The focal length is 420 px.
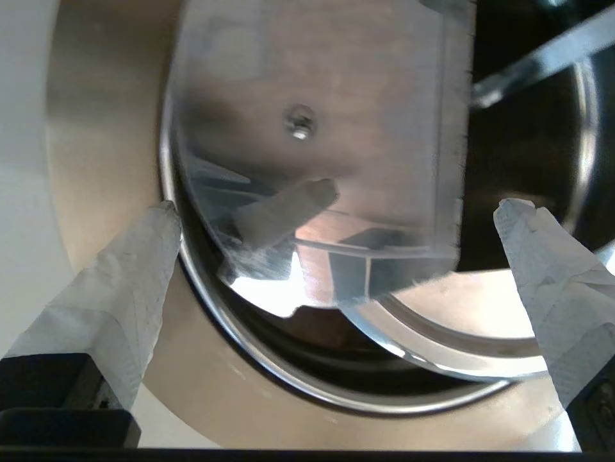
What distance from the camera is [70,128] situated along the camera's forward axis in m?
0.143

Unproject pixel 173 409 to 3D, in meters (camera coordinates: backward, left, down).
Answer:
(-0.168, 0.055, 0.073)

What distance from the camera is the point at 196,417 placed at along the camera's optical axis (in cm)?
17.1

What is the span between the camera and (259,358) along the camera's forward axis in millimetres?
173

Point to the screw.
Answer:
(300, 122)

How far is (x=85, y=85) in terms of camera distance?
142mm

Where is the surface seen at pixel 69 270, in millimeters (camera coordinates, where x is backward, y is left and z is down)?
(-151, 88, 14)

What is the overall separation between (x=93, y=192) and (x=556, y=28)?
0.210 meters

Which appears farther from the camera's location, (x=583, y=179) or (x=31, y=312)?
(x=583, y=179)

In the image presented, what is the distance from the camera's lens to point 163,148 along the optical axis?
0.503ft

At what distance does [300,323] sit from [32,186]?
0.118 m

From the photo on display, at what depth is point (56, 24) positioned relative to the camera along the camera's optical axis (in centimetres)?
13.6

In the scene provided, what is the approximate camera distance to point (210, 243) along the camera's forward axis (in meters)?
0.166

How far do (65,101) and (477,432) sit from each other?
0.781ft

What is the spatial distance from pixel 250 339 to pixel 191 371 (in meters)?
0.027

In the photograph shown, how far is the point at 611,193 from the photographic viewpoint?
0.686 feet
